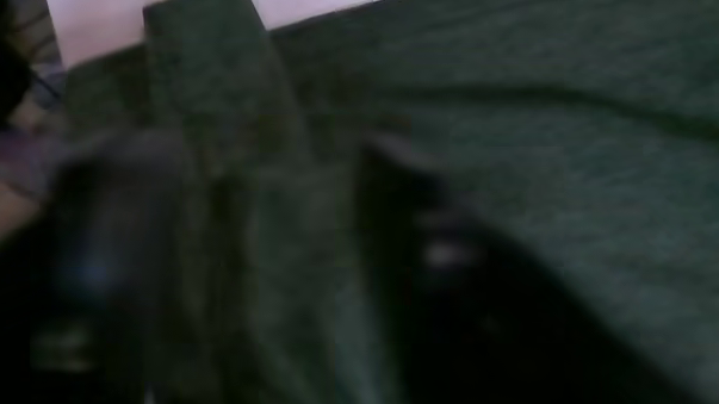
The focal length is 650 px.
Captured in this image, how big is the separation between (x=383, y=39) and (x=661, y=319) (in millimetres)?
117

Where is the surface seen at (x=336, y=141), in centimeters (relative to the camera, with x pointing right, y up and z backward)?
(-0.8, 1.8, -19.9)

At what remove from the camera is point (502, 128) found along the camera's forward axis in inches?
8.27

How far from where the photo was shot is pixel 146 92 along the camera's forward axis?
0.209 meters

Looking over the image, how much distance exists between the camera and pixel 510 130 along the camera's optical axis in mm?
210

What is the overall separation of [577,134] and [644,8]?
4.4 cm

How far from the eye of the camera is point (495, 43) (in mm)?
217

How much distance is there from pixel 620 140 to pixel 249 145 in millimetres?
109

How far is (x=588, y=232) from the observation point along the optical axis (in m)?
0.202

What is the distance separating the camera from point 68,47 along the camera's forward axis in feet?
0.737

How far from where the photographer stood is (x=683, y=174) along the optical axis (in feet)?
0.675

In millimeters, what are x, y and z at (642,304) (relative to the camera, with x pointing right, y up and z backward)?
(78, -29, -198)

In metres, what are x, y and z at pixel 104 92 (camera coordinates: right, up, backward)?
(-0.086, 0.037, -0.212)

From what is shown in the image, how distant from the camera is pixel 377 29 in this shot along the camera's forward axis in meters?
0.220

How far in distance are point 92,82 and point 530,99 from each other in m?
0.141

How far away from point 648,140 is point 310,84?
0.102 meters

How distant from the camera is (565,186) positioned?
20.5 cm

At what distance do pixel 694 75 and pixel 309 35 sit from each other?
0.116 m
